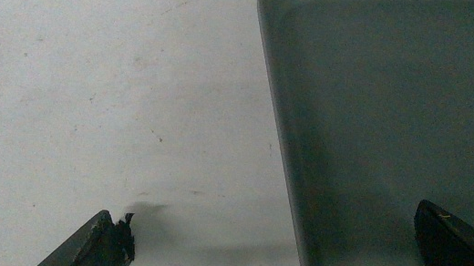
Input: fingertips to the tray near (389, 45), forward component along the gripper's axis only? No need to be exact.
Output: About 7 centimeters
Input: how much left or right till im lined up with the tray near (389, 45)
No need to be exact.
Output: Right: 6 centimeters
